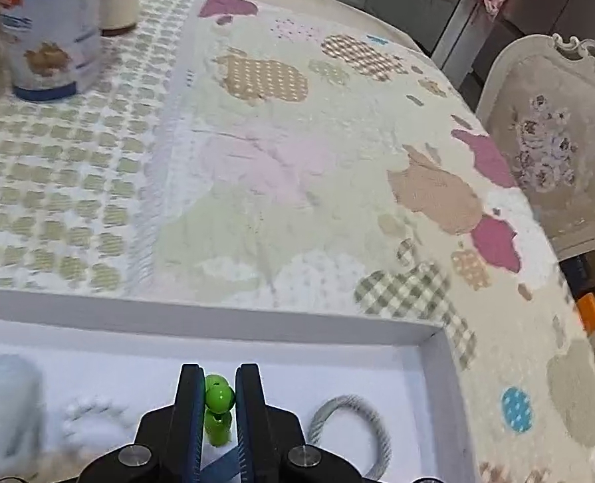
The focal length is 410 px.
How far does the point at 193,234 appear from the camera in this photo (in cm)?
28.8

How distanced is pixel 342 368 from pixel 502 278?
0.221 meters

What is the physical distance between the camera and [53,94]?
12.67 inches

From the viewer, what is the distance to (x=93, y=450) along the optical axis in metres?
0.178

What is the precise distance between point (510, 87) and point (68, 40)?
87.1cm

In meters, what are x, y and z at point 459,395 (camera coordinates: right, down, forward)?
(0.112, 0.098, 0.245)

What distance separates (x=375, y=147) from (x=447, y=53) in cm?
188.6

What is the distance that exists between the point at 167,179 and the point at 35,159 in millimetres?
115

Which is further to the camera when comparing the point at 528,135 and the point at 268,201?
the point at 528,135

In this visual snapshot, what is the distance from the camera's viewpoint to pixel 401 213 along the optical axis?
0.375m

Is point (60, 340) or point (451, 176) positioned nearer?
point (60, 340)

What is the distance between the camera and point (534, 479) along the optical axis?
259 mm

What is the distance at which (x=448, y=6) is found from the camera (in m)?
1.968

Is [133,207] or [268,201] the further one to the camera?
[268,201]

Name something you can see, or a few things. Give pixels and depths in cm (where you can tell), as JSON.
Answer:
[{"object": "green bead bracelet", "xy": [219, 398]}, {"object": "white tray", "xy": [187, 313], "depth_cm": 22.2}, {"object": "blue can", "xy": [46, 18], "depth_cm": 26.1}]

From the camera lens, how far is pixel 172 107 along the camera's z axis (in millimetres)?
365

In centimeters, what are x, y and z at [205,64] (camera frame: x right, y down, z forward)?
(-9.8, -20.3, 42.9)

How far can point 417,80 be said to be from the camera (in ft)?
1.931
